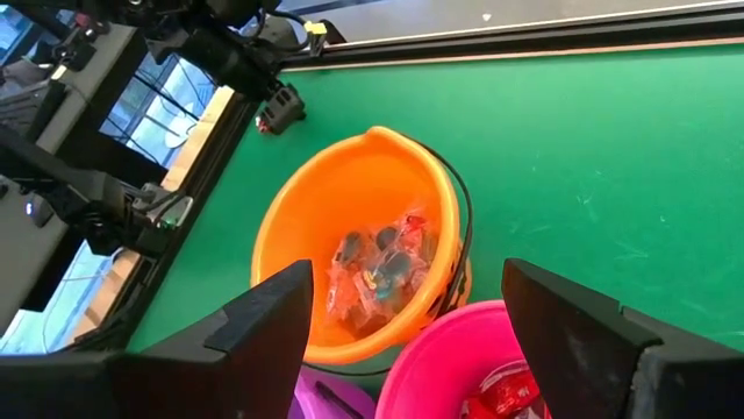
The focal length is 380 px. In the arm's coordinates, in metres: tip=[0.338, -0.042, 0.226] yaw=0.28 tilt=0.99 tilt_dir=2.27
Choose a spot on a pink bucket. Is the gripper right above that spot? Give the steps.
Pink bucket: at (442, 361)
Going straight down, the gripper lands at: (556, 365)
Gap right in the picture ~ -0.054 m
Gap up in the picture ~ -0.003 m
Picture right, in the arm's axes = (cos(yaw), sin(yaw)) = (cos(0.28), sin(0.28)) = (0.961, 0.276)
Picture up, in the arm's axes = (-sin(yaw), cos(yaw)) = (-0.276, 0.961)
Move = gap right * picture right + gap up * picture up = -0.054 * (0.961, 0.276) + (-0.003) * (-0.276, 0.961) = (-0.051, -0.018) m
Goal = tip + move = (0.338, -0.042) + (-0.051, -0.018) = (0.287, -0.060) m
Distance to move = sqrt((-0.051)**2 + (-0.018)**2) = 0.054 m
Lined up (within 0.02 m)? 0.054 >= 0.02, so no
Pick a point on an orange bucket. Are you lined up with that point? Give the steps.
Orange bucket: at (305, 221)
Going straight down, the gripper lands at: (556, 365)
Gap right in the picture ~ -0.161 m
Gap up in the picture ~ 0.114 m
Picture right, in the arm's axes = (cos(yaw), sin(yaw)) = (cos(0.28), sin(0.28)) = (0.961, 0.276)
Picture up, in the arm's axes = (-sin(yaw), cos(yaw)) = (-0.276, 0.961)
Move = gap right * picture right + gap up * picture up = -0.161 * (0.961, 0.276) + 0.114 * (-0.276, 0.961) = (-0.186, 0.065) m
Goal = tip + move = (0.338, -0.042) + (-0.186, 0.065) = (0.152, 0.023) m
Distance to move = sqrt((-0.186)**2 + 0.065**2) = 0.197 m
Lined up (within 0.02 m)? 0.197 >= 0.02, so no
